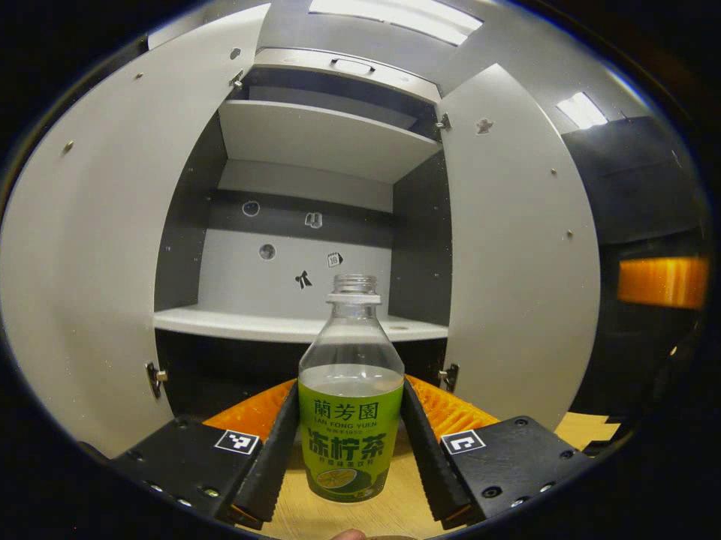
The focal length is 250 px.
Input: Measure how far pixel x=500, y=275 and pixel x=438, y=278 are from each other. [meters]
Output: 0.149
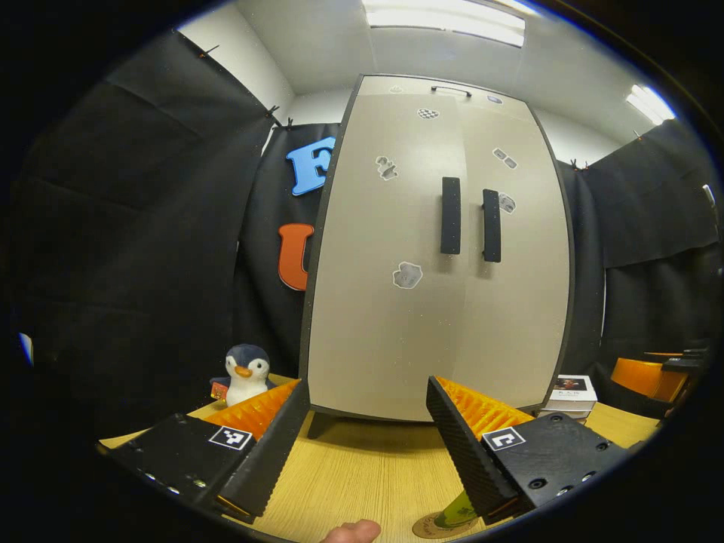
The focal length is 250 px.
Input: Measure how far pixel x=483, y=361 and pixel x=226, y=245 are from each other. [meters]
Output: 0.920
